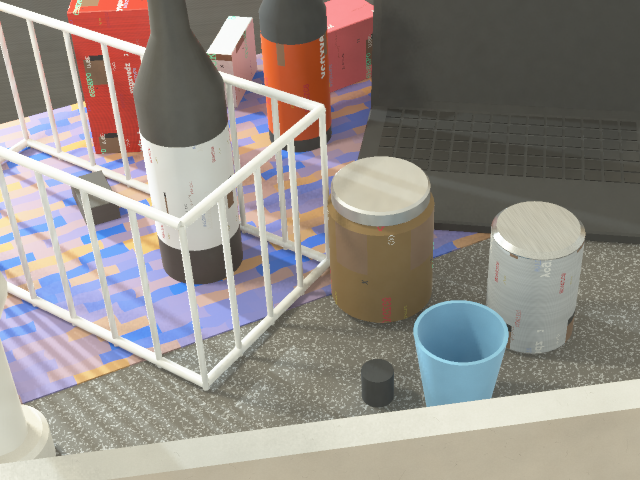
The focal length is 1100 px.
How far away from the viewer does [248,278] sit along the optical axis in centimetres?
100.8

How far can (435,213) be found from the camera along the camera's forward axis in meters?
1.052

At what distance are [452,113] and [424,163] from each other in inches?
3.93

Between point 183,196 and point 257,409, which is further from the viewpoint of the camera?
point 183,196

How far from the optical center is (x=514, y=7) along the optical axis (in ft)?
3.751

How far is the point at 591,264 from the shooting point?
3.295 feet

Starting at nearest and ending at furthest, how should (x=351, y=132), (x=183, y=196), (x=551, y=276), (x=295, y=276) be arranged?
(x=551, y=276), (x=183, y=196), (x=295, y=276), (x=351, y=132)

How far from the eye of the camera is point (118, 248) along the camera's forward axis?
105.1 cm

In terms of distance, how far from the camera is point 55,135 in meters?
1.154

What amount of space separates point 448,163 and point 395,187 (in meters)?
0.227

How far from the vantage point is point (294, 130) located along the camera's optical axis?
882 millimetres

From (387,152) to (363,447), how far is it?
60.3 centimetres

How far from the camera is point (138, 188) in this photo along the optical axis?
1.117 meters

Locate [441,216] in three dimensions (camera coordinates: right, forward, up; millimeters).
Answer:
(116, 1048, 22)

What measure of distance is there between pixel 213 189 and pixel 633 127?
0.473 meters

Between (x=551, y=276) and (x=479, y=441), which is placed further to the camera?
(x=551, y=276)

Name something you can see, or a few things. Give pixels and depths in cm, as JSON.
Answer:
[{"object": "cap", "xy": [377, 383], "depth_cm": 86.1}, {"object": "box", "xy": [235, 52], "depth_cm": 121.1}]

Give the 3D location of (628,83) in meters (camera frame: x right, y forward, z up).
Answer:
(0.323, 1.152, 0.164)
